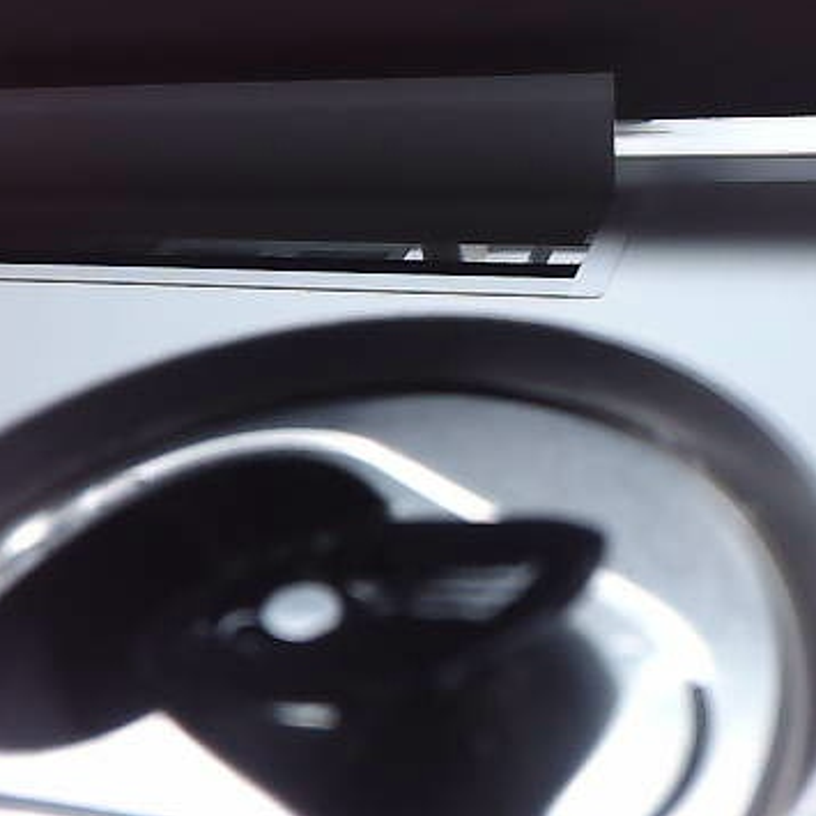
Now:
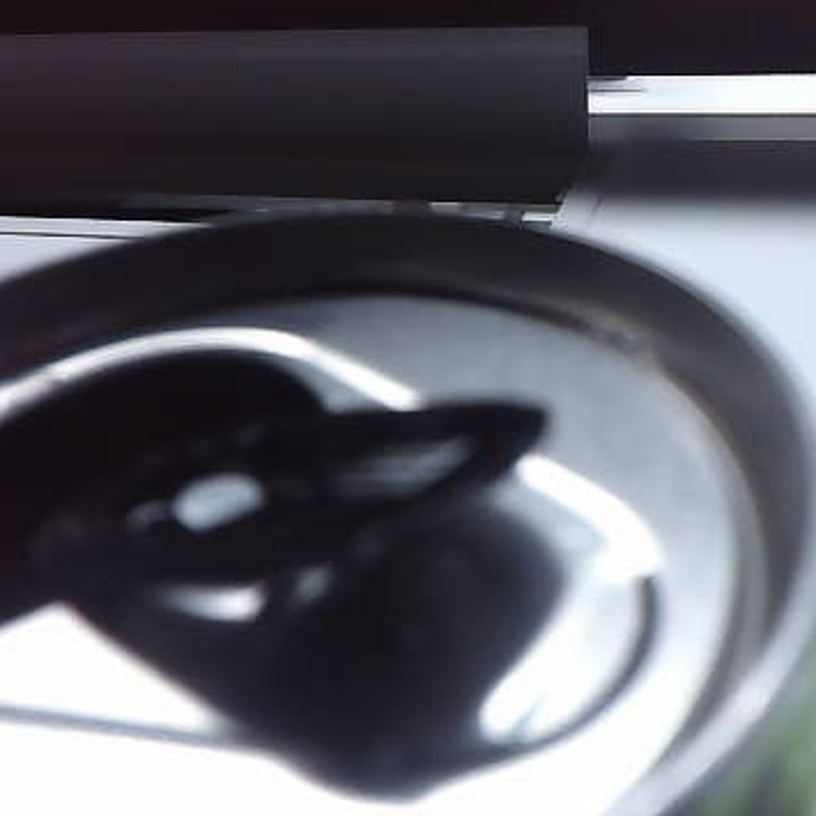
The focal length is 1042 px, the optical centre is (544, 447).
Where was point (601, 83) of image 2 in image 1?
[627, 126]
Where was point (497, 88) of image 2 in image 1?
[526, 133]
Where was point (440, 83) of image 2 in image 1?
[469, 129]
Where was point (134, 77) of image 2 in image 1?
[173, 126]
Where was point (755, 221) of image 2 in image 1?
[782, 261]
